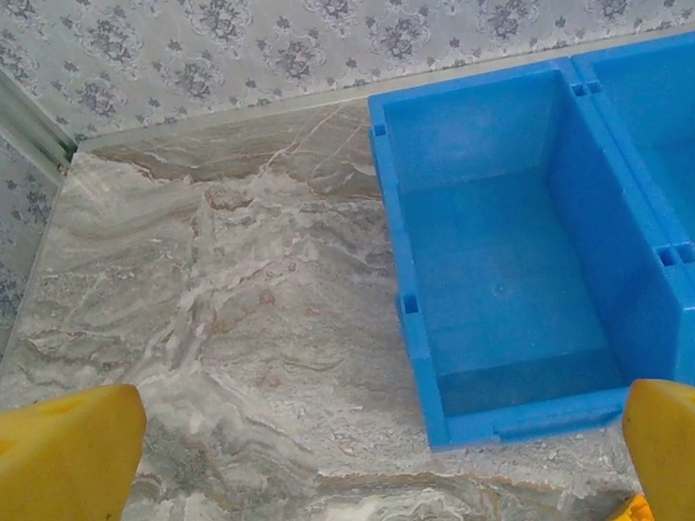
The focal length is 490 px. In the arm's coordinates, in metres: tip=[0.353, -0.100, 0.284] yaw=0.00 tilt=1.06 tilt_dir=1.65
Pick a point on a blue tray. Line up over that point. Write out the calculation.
Blue tray: at (549, 294)
Where the gripper would land: (436, 519)
Error right in the image ≈ 0.097 m
Error up in the image ≈ 0.150 m
Image right, in the arm's axes = (cos(yaw), sin(yaw)) = (cos(0.00), sin(0.00)) = (1.000, 0.000)
Image up, in the arm's axes = (-sin(yaw), cos(yaw)) = (0.000, 1.000)
Move = error right × image right + error up × image up = 0.097 × (1.000, 0.000) + 0.150 × (0.000, 1.000) = (0.097, 0.150) m
New position = tip + move = (0.353, -0.100) + (0.097, 0.150) = (0.450, 0.050) m
Length of the move = √(0.097² + 0.150²) = 0.179 m
Lined up already (within 0.02 m)? 0.179 ≥ 0.02, so no
